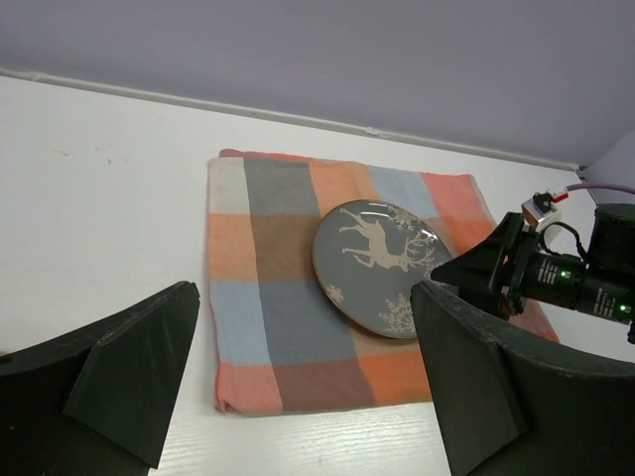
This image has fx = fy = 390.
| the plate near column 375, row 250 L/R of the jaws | right |
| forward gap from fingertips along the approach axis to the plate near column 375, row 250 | 0.25 m |
